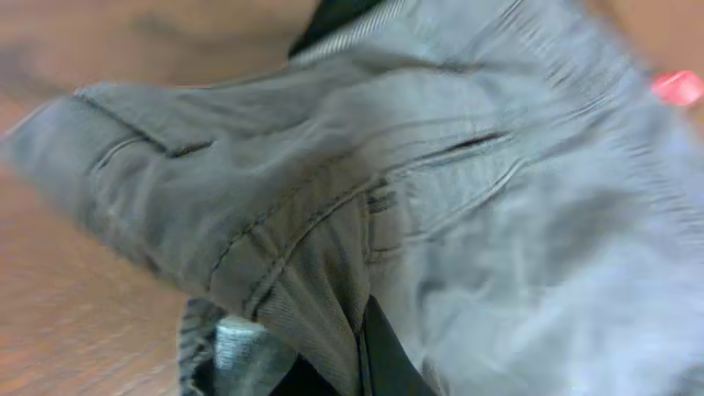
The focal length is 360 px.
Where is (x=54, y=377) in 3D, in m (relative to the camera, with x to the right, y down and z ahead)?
(-0.138, 0.085, 0.166)

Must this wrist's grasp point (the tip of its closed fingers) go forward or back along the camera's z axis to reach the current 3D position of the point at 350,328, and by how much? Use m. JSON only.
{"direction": "back", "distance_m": 0.020}

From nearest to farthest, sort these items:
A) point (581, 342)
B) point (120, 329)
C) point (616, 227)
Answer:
point (120, 329), point (581, 342), point (616, 227)

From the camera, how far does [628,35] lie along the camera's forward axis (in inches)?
13.01

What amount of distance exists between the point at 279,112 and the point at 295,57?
0.143 ft

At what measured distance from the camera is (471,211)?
235 millimetres

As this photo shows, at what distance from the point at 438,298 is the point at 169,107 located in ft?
0.632

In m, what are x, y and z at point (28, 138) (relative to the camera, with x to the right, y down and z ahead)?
(-0.164, -0.030, 0.180)

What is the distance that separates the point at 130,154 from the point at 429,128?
0.176 m

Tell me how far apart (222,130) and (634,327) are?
30.9cm

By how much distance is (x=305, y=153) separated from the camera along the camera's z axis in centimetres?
20.2

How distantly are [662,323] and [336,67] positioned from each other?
298mm

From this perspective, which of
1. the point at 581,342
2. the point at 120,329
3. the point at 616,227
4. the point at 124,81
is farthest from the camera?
the point at 616,227

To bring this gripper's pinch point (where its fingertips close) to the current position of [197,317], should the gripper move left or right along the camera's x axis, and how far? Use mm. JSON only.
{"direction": "left", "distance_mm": 78}

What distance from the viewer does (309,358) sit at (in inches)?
2.49

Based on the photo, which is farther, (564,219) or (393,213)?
(564,219)

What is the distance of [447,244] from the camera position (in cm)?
22.5

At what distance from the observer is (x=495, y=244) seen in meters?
0.234

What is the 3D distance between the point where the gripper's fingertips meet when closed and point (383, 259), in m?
0.117

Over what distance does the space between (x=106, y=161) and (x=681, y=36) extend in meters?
0.442

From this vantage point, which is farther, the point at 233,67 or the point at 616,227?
the point at 616,227

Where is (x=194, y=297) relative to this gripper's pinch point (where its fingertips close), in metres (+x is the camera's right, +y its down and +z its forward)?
(-0.081, 0.018, 0.091)

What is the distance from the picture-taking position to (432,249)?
0.726 feet

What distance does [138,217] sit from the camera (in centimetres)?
18.0

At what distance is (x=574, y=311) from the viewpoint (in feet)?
0.793

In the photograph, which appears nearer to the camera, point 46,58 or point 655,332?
point 46,58

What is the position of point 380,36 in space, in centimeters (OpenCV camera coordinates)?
(2.1, -10.8, 24.1)
